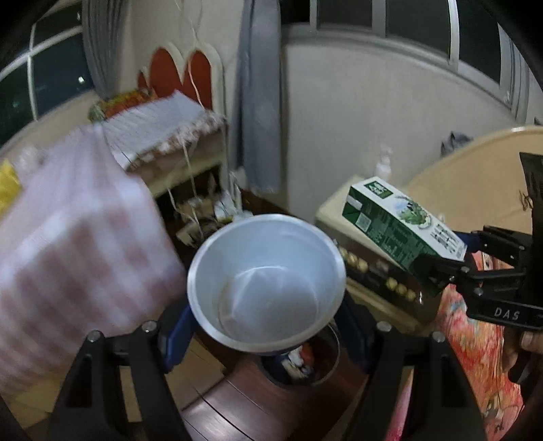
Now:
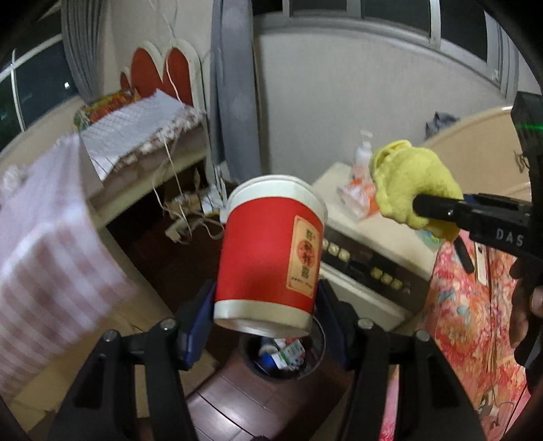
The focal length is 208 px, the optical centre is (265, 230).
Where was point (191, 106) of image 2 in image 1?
[210, 110]
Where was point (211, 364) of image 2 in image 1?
[221, 370]
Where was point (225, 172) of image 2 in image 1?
[242, 179]
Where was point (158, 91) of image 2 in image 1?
[177, 92]
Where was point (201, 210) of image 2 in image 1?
[213, 215]
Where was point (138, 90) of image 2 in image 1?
[155, 90]
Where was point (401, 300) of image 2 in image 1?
[413, 311]
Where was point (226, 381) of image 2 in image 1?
[233, 387]
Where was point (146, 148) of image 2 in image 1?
[164, 148]
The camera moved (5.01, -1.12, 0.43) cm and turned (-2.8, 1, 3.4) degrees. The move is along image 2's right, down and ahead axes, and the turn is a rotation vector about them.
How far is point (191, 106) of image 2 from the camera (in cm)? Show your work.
In image 1: (210, 110)
Lens distortion: too large to triangulate
Depth by eye ≈ 95.5 cm
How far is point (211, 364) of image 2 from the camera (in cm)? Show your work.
In image 1: (221, 370)
Lens distortion: too large to triangulate
Depth by eye ≈ 55.9 cm
